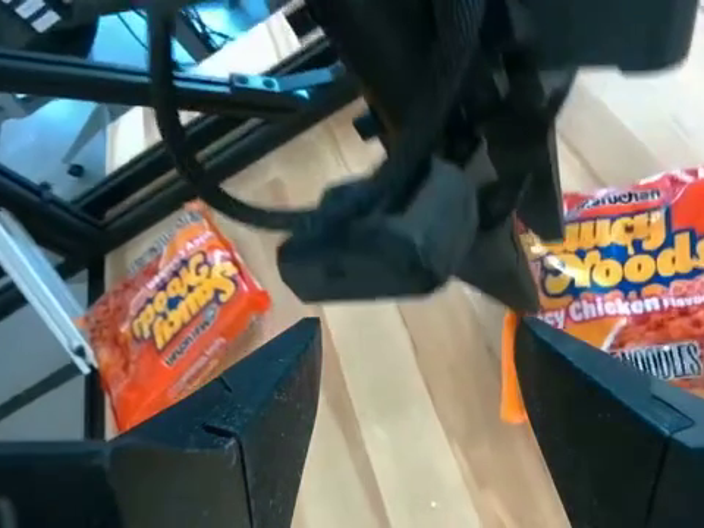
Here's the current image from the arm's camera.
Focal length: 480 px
distant one of the spot at (675,128), the spot at (244,100): spot at (244,100)
depth of the spot at (374,418) (millimetres): 268
additional distance the spot at (518,166) beyond the spot at (165,496) (millimetres): 155
depth at the spot at (594,253) (millimetres): 221
camera depth of the spot at (426,499) (millimetres): 238
true distance the spot at (518,166) to the spot at (165,496) (millimetres): 190
